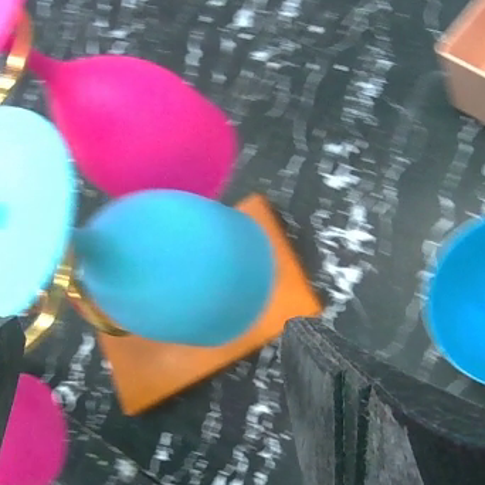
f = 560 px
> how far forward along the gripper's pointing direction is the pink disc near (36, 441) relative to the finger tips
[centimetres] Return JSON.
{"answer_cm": 5.4}
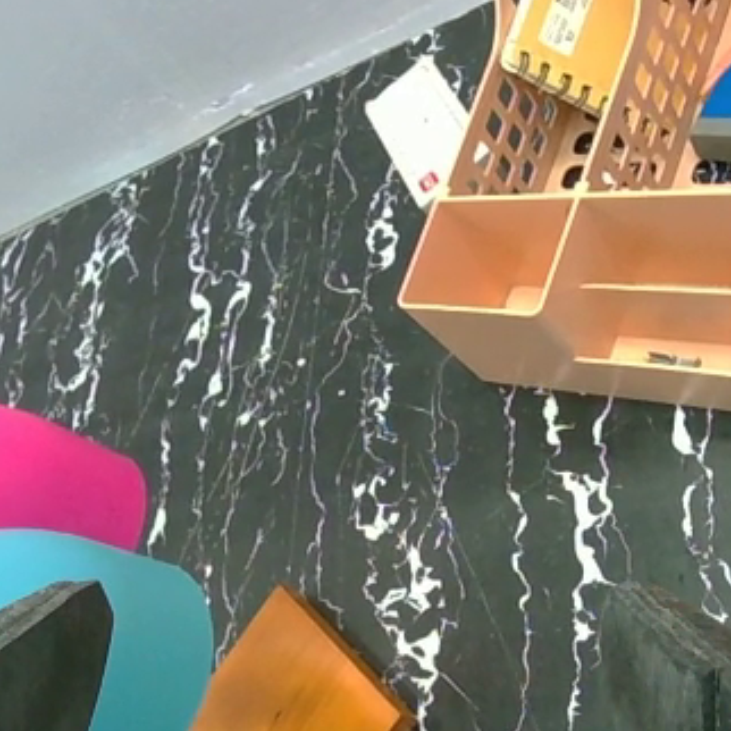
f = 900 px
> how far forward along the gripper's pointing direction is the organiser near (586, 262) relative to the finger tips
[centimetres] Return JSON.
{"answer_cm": 26.8}
